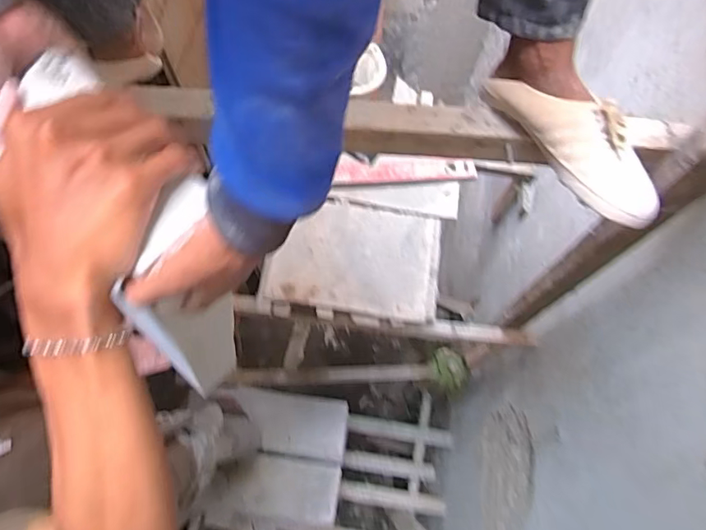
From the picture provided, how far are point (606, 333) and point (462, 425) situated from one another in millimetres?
1431

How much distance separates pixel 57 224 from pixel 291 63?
0.176 metres

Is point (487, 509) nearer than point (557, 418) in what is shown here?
No

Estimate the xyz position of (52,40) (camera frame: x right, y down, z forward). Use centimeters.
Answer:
(-22.7, -16.9, 38.6)

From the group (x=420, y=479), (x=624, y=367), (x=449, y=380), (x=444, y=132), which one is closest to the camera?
(x=444, y=132)

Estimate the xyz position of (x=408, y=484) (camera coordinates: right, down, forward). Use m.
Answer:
(0.271, 1.061, 2.472)

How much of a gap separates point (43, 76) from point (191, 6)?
1.515 meters

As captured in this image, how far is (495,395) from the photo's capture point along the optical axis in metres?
1.803

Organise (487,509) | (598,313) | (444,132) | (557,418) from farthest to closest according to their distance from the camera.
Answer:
(487,509) > (557,418) > (598,313) > (444,132)

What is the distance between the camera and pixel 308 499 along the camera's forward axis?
1.994 meters

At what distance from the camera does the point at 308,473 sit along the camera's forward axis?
2.036m

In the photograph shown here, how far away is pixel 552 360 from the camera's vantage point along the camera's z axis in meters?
1.312

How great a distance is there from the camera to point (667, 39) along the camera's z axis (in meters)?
0.968

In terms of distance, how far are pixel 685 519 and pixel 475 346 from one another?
103.1 cm

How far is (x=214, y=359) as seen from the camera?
2.864 ft

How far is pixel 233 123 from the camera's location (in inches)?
10.51

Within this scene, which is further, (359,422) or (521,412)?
(359,422)

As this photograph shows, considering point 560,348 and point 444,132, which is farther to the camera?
point 560,348

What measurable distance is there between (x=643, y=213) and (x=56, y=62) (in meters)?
0.593

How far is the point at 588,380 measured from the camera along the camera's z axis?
1.076m

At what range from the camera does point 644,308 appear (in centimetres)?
88.2

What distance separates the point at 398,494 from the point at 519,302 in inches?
60.45

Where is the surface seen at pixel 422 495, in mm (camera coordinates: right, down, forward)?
(334, 1095, 2431)
